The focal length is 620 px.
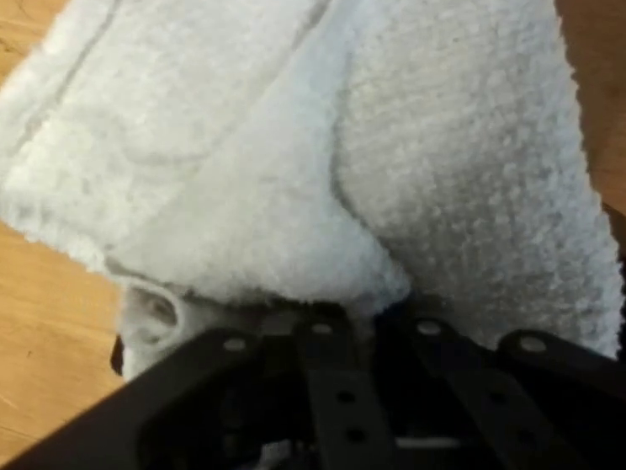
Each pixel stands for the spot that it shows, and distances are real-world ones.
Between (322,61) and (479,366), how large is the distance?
2.74 inches

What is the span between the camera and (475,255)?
0.136 metres

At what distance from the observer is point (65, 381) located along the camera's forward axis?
330 mm

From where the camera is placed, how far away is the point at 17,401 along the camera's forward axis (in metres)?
0.336

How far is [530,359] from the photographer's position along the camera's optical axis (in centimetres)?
12.3

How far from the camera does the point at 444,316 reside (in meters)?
0.143

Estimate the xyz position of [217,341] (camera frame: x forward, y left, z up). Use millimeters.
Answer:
(119, 19, -21)

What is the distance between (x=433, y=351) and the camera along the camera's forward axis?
0.123m

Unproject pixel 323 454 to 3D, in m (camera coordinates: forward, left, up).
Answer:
(0.085, -0.001, -0.030)

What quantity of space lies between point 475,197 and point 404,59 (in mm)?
32

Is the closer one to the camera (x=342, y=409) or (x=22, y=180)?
(x=342, y=409)

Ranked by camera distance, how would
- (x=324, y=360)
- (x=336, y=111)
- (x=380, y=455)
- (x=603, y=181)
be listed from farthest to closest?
(x=603, y=181) > (x=336, y=111) > (x=324, y=360) > (x=380, y=455)

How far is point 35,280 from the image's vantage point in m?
0.313

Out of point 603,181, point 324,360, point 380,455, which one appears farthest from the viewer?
point 603,181

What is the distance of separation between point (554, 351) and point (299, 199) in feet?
0.186

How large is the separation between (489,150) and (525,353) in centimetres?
4.0

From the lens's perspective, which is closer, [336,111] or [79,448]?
[79,448]

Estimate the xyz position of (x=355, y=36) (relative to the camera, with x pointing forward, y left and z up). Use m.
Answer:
(0.135, -0.009, 0.043)

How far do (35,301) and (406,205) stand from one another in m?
0.252

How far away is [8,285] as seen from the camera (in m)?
0.316

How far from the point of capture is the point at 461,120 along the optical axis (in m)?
0.131

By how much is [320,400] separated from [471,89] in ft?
0.234

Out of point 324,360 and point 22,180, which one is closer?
point 324,360
